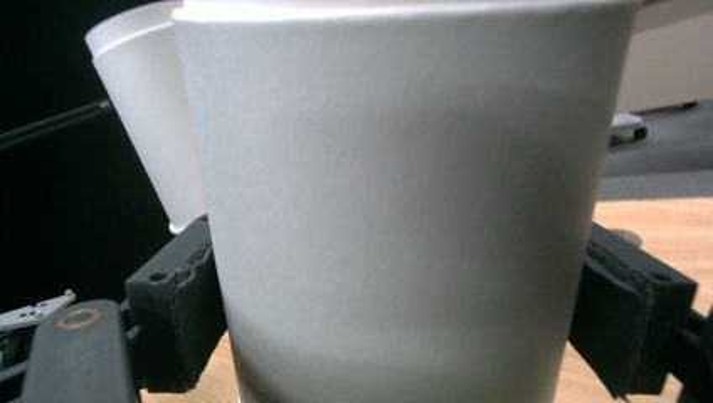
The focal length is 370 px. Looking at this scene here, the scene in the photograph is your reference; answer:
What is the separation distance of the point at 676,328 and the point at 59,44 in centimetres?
146.6

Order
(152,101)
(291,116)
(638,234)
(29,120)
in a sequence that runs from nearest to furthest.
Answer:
1. (291,116)
2. (152,101)
3. (638,234)
4. (29,120)

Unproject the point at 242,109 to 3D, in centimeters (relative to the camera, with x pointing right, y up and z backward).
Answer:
(-1.5, 1.2, -4.9)

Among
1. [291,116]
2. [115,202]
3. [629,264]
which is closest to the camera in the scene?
[291,116]

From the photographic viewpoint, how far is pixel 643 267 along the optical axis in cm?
6.6

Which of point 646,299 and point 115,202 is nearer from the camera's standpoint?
point 646,299

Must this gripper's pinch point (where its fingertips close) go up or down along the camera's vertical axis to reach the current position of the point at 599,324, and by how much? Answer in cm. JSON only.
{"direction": "down", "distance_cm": 1.8}

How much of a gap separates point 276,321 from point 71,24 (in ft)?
4.762

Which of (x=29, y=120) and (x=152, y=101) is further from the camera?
(x=29, y=120)

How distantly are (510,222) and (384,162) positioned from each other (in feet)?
0.066

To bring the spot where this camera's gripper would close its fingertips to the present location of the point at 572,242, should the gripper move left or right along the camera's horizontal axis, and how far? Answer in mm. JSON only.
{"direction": "right", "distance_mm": 26}

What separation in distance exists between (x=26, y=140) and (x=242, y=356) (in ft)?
4.401

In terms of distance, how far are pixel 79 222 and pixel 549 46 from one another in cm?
140.1

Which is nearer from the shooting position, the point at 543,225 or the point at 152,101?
the point at 543,225

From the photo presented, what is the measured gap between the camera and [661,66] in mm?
1150

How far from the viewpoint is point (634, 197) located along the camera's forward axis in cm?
134.5

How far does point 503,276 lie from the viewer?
2.13 inches

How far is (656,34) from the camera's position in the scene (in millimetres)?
1114

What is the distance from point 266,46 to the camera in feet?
0.144

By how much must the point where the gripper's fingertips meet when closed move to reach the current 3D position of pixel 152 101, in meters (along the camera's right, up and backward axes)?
(-0.112, 0.057, -0.072)

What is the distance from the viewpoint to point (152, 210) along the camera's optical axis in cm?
128.3

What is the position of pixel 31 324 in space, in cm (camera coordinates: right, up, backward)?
(-28.4, -10.9, -31.8)

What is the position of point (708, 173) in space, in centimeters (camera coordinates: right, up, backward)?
(125.8, 9.7, -129.5)

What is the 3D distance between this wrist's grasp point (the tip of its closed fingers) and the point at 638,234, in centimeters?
40.2

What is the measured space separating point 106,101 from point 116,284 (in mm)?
601

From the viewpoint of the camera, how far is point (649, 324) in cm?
6.3

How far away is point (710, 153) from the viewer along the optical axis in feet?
4.547
